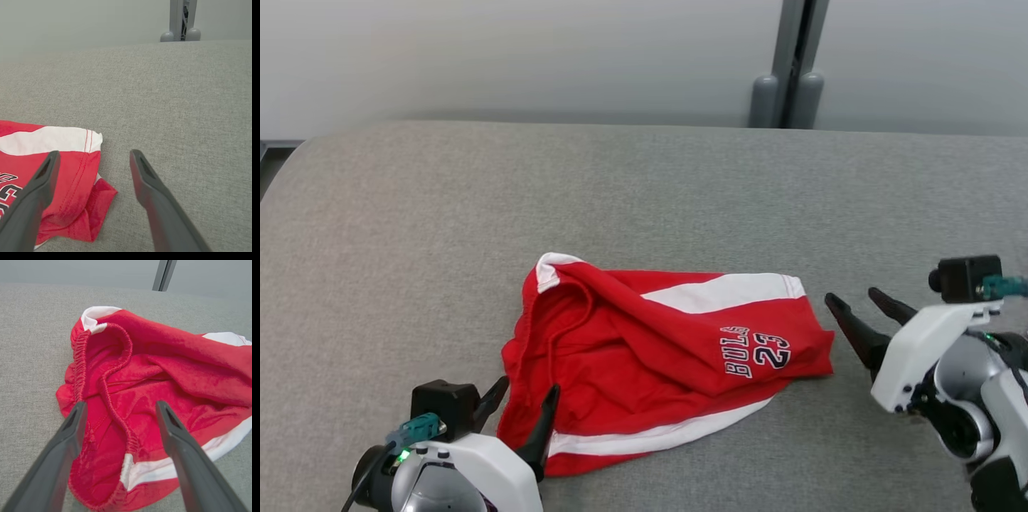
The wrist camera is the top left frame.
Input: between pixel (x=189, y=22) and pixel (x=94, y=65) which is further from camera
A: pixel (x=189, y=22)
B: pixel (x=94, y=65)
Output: A
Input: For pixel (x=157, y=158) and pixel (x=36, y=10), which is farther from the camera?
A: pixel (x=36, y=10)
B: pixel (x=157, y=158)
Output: A
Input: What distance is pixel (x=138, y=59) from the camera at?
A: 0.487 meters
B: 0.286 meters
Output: B
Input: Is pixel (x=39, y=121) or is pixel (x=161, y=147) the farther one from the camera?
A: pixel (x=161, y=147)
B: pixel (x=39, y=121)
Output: B
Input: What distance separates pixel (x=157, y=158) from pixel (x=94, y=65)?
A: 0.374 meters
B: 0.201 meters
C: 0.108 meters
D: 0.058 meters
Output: B
